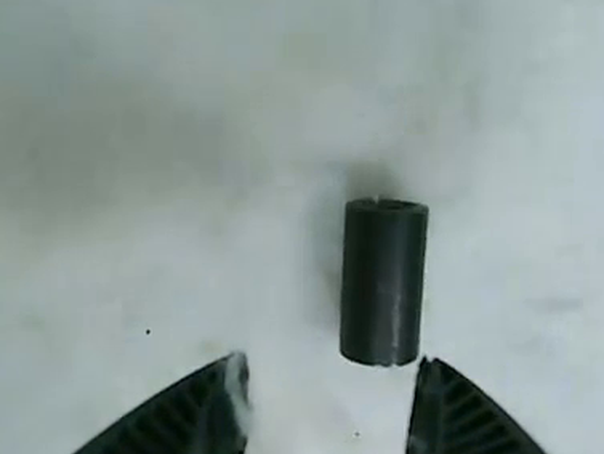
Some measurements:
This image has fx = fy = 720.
the point at (297,37) distance from viewpoint ... 14.2 centimeters
camera range to the short dark sleeve at (383,283) ... 14.1 centimeters
the point at (404,223) depth value ... 13.8 centimeters
depth at the point at (84,175) ... 14.3 centimeters
the point at (276,172) z distance from camera ... 14.6 centimeters
the point at (276,172) to the short dark sleeve at (383,283) straight line ... 3.1 centimeters
